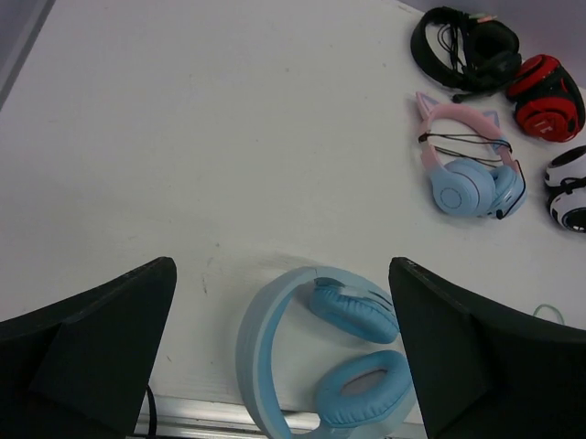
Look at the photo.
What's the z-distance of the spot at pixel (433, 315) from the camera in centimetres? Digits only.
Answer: 10.5
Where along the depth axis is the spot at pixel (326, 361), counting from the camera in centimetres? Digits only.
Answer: 43.8
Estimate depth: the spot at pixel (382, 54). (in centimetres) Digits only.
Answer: 60.2
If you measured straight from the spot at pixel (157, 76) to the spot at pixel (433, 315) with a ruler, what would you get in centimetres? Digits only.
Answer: 47.3
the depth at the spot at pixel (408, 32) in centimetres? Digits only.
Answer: 63.7
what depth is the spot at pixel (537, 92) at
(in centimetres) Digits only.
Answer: 61.7
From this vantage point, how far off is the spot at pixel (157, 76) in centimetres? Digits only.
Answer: 46.2
